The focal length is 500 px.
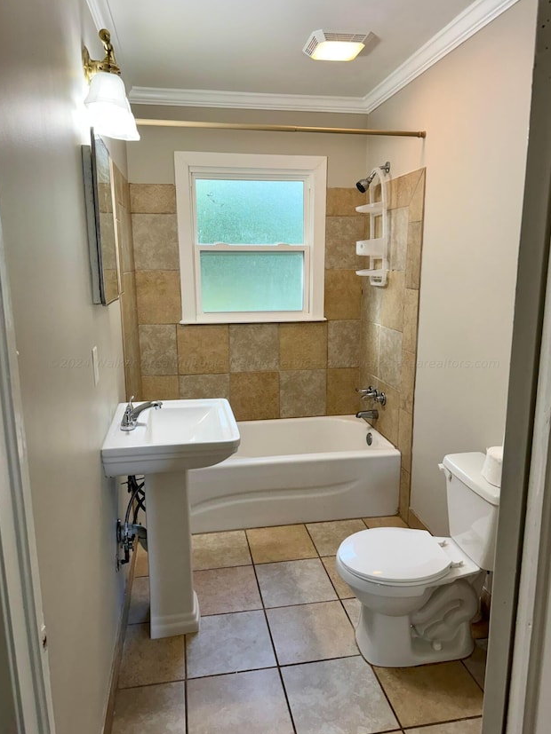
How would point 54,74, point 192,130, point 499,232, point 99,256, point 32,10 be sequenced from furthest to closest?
point 192,130 → point 499,232 → point 99,256 → point 54,74 → point 32,10

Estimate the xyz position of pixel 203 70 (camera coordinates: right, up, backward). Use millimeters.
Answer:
(-376, 1562, -2642)

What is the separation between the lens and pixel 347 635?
6.66 feet

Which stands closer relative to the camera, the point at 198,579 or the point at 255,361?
the point at 198,579

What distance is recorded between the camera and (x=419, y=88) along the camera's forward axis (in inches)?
98.6

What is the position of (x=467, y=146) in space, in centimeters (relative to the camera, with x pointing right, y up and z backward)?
(81, 93, -213)

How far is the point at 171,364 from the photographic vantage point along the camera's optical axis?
130 inches

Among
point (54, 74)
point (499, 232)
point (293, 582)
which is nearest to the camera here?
point (54, 74)

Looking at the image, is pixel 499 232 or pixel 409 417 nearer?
pixel 499 232

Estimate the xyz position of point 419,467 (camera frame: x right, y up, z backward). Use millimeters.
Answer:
(765, -535, -2694)

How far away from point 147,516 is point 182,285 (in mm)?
1683

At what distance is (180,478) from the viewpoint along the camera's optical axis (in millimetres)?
1925

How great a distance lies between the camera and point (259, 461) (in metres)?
2.78

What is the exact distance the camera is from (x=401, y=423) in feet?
9.46

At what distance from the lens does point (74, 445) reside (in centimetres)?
130

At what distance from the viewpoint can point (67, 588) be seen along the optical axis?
1153 millimetres

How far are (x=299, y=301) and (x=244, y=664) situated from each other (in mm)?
2228

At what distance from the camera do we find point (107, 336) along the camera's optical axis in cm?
194

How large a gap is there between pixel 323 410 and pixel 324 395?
11cm

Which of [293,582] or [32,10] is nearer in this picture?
[32,10]

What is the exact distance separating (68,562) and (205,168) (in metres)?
2.58

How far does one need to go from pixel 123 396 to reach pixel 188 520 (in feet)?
2.61

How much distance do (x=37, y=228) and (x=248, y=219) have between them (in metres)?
2.36
